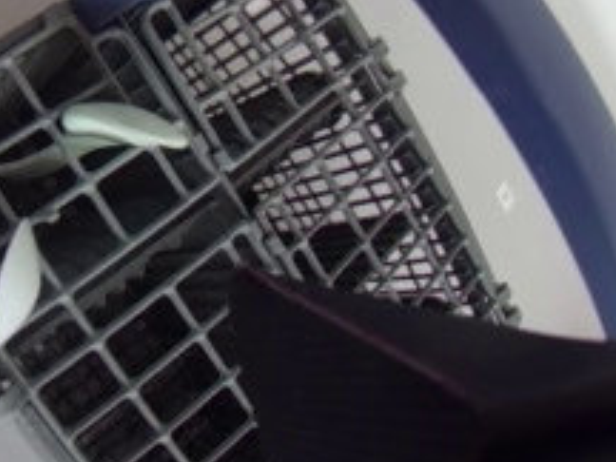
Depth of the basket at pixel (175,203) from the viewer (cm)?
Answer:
Maybe 15.1 centimetres.
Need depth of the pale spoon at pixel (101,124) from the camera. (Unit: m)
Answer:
About 0.133 metres.
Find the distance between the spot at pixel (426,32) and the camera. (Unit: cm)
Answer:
I'd say 41.5 centimetres.
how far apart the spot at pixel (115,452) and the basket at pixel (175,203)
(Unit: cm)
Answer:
Best guess: 6.1 centimetres.
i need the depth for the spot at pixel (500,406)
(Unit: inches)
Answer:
2.2 inches or so.
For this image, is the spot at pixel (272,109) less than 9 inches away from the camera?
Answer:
yes
